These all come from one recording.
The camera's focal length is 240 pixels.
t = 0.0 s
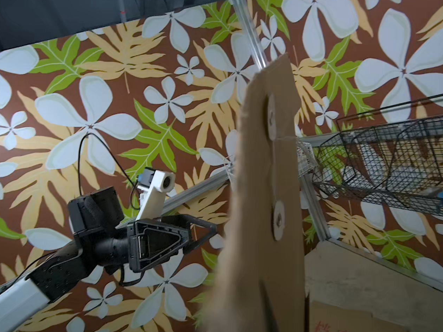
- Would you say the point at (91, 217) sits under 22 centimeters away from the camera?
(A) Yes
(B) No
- (B) No
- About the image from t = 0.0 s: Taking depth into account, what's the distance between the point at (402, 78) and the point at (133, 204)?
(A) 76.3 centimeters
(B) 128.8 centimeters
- (A) 76.3 centimeters
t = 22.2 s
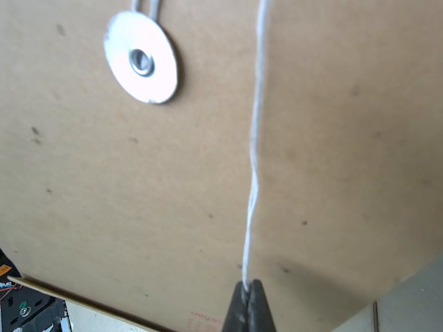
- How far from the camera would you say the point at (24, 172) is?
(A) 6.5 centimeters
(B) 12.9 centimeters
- (B) 12.9 centimeters
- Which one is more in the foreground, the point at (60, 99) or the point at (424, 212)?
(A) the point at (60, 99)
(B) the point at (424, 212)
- (B) the point at (424, 212)
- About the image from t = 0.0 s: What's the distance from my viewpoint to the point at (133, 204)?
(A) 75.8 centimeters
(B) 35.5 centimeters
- (A) 75.8 centimeters
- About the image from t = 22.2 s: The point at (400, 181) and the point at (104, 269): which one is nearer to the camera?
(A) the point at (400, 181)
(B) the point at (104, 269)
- (A) the point at (400, 181)
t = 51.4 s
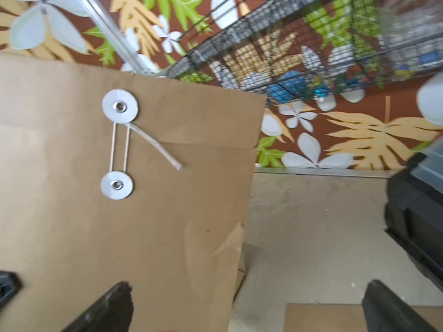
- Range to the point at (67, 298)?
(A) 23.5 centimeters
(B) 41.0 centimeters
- (A) 23.5 centimeters
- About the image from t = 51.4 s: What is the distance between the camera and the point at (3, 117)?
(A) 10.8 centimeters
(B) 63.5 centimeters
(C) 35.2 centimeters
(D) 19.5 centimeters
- (D) 19.5 centimeters
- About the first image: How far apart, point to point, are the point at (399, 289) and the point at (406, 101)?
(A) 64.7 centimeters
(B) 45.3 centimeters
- (B) 45.3 centimeters
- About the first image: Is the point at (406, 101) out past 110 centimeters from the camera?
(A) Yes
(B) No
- (B) No
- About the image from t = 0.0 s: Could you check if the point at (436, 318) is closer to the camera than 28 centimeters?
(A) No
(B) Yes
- (A) No
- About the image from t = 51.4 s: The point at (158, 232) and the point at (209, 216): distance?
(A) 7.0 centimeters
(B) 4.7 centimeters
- (B) 4.7 centimeters
